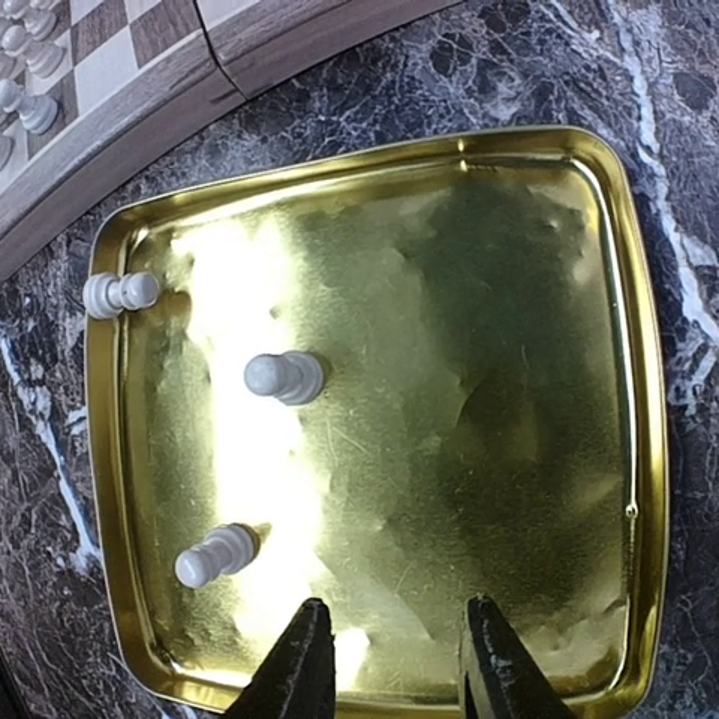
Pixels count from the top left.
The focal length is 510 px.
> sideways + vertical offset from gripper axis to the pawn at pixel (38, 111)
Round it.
Left: 0.14 m, up: 0.11 m.
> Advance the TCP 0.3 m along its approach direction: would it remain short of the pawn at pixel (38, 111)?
No.
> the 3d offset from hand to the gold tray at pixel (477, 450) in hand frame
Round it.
Right: 0.02 m, up: 0.00 m, forward: 0.05 m.
